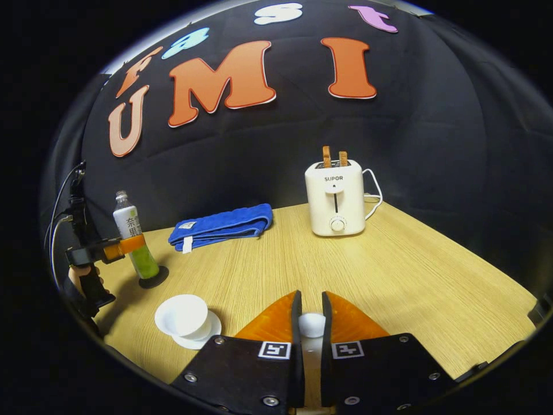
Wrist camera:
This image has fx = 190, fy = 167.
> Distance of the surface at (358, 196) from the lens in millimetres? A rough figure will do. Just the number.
339
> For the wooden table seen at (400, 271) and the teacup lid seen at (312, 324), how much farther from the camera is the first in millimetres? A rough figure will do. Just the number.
127
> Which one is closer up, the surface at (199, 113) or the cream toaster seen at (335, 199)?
cream toaster seen at (335, 199)
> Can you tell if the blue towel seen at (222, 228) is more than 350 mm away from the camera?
yes
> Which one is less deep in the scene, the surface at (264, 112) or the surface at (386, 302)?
surface at (386, 302)
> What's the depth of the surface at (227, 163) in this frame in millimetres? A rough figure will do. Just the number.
572
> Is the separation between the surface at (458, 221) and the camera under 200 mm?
no
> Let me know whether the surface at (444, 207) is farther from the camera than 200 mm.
yes
